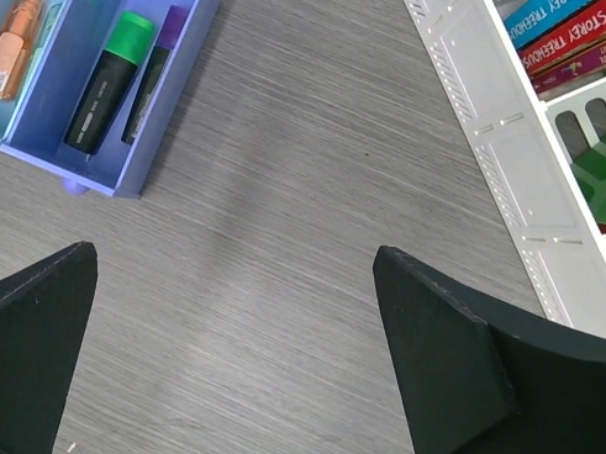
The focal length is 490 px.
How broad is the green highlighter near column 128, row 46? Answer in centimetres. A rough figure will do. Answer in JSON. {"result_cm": 3}
